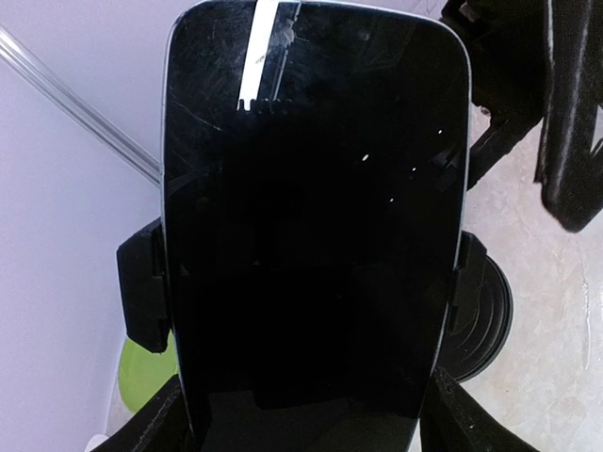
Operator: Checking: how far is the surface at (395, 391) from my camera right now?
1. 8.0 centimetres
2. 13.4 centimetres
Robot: 1.
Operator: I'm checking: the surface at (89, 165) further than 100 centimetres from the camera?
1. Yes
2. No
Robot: 2.
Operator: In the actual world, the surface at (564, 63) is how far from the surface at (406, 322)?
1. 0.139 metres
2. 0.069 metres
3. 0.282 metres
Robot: 2.
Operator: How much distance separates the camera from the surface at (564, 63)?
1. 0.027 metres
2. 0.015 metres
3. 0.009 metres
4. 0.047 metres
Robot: 4.
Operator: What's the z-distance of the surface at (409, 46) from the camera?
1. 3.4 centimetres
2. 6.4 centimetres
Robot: 2.
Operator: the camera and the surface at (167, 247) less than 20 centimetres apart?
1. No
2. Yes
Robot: 2.
